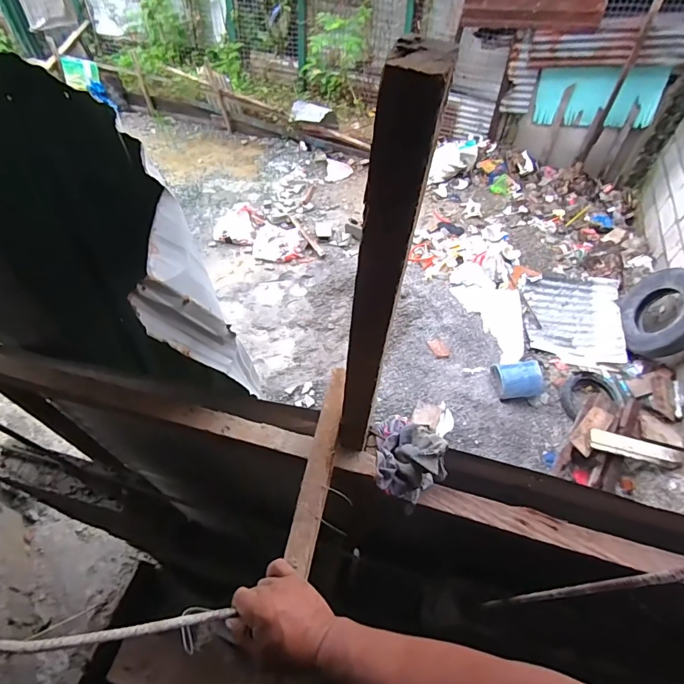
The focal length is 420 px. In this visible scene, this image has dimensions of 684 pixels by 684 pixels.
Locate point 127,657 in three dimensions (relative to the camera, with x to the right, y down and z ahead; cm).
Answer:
(-55.6, 81.7, 109.7)

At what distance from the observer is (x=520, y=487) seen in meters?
0.812

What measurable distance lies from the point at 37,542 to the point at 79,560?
0.238m

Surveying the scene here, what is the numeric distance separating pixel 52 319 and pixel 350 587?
1.109 metres

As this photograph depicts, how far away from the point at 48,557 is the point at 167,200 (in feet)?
7.339

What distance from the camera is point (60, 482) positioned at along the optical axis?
104.5 centimetres

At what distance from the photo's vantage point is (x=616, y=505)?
75.0cm

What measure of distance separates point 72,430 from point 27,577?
1210 millimetres

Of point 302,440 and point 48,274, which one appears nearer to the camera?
point 302,440

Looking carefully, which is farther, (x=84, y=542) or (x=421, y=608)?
(x=84, y=542)

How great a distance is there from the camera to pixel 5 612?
179.5 centimetres

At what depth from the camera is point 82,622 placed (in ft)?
5.993

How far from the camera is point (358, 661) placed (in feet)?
1.362

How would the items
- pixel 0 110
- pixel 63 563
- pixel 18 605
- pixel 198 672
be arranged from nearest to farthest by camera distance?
pixel 0 110
pixel 198 672
pixel 18 605
pixel 63 563

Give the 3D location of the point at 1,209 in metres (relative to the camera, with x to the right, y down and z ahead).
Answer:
(-0.663, -0.257, 0.823)

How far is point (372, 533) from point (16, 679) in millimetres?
1560

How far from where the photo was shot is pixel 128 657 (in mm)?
1098

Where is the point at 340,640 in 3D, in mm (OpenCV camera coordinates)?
(-2, 313, 443)

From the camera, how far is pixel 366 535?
4.383 ft

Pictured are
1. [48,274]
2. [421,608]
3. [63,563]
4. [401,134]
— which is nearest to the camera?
[401,134]

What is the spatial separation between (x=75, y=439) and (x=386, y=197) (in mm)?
1377

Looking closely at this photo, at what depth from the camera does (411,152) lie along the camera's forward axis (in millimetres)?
294

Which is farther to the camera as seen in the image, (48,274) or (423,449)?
(48,274)
